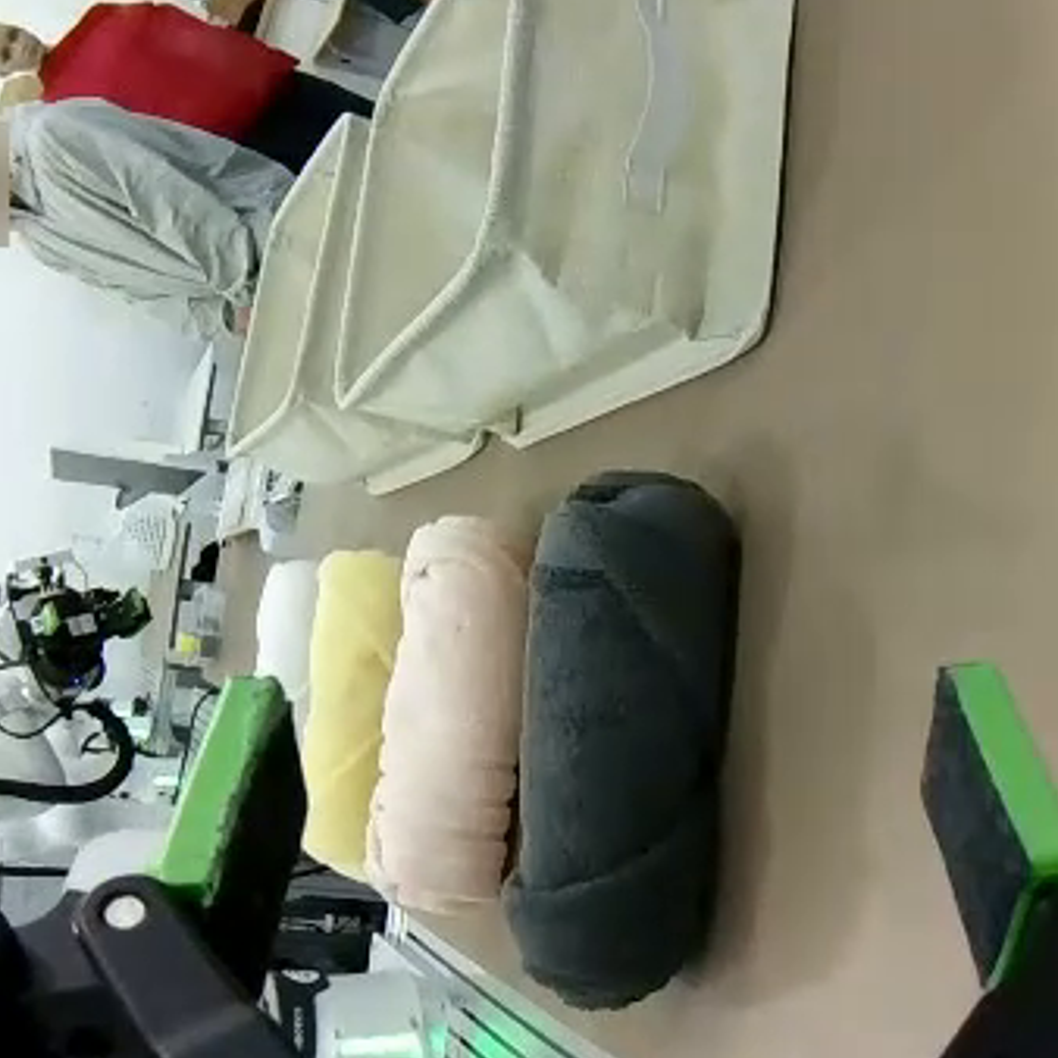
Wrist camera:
[request] As the image shows it, is the dark grey towel at x=636, y=561 left or right of the pale pink towel at x=439, y=812?
[reply] Right
[request] In comparison to the dark grey towel at x=636, y=561, how is the pale yellow towel at x=358, y=624 placed relative to the camera: farther or closer?
[reply] Farther
[request] Given the dark grey towel at x=636, y=561, is the pale pink towel at x=439, y=812 down or up from it in the picture?
[reply] Down
[request] Imagine someone sliding the pale yellow towel at x=358, y=624 over to the dark grey towel at x=636, y=561. Right or left, in the image?
[reply] Right
[request] Assuming the pale yellow towel at x=358, y=624 stays put, should the pale pink towel at x=439, y=812 be carried down or up in the picture to reach it?
[reply] Up
[request] Does the dark grey towel at x=636, y=561 measure over 0.04 m across? (yes/no)
[reply] Yes
